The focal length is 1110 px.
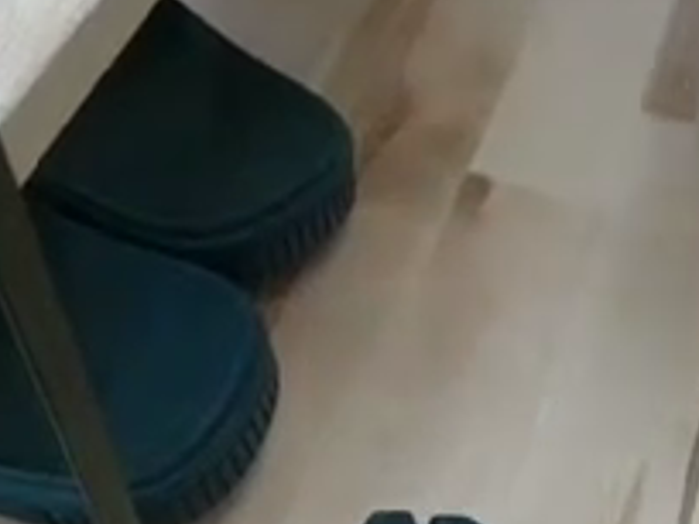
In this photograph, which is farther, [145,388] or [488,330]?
[488,330]

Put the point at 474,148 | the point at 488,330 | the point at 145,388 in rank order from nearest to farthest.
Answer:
1. the point at 145,388
2. the point at 488,330
3. the point at 474,148

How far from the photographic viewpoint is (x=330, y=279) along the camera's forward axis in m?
0.321

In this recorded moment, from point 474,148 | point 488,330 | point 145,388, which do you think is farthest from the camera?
point 474,148

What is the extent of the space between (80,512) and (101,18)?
127mm

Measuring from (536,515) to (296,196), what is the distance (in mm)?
107

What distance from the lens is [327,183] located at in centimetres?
31.2

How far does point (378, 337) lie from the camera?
307 mm

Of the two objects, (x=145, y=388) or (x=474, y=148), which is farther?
(x=474, y=148)

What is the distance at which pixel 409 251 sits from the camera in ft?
1.071

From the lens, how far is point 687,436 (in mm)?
283

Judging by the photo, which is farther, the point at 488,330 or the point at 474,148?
the point at 474,148

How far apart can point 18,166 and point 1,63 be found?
0.61 inches

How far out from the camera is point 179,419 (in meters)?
0.255

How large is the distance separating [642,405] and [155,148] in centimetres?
15.0

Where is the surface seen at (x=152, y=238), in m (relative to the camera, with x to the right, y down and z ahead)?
(-0.053, -0.006, 0.297)

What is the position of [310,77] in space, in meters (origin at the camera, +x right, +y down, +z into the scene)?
(-0.014, -0.061, 0.378)

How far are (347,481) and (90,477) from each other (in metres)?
0.093

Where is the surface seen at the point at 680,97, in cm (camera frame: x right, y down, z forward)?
(10.6, -5.2, 36.5)

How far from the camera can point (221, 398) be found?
0.848 feet

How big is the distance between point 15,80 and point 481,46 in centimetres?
24.7

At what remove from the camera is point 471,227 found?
332 millimetres

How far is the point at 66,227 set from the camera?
29.6 cm
